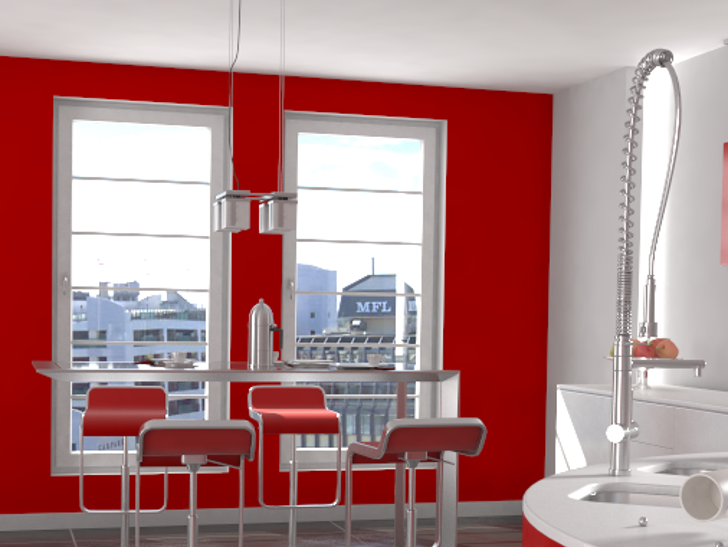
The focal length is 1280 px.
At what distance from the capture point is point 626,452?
2.81m

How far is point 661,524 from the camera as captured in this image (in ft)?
7.05

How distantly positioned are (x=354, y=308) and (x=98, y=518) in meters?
1.94

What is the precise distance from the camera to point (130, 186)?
7.35 meters

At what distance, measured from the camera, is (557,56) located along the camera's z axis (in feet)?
22.4

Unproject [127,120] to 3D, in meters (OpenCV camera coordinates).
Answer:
(-1.34, -0.87, 7.34)

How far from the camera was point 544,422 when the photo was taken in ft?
25.9

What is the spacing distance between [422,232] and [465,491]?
5.26 feet

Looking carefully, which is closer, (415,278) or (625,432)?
(625,432)

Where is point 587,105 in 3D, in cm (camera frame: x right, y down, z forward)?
(130, -97, 748)

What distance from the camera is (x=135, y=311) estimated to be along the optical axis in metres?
7.34

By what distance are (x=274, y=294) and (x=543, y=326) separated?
1709 mm

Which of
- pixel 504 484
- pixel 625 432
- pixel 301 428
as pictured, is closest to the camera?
pixel 625 432

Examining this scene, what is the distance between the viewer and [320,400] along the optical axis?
6518 millimetres

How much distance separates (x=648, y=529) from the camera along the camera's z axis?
6.90 ft

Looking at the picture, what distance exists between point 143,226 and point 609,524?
553 cm

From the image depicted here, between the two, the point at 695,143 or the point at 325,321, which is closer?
the point at 695,143

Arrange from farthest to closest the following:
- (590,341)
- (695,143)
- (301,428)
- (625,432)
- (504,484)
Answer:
(504,484)
(590,341)
(695,143)
(301,428)
(625,432)

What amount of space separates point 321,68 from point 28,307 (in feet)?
6.91

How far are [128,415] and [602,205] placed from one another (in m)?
2.97

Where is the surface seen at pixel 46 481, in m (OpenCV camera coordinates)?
(-1.77, 1.16, 7.05)

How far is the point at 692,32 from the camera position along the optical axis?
620cm

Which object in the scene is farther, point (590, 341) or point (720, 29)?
point (590, 341)
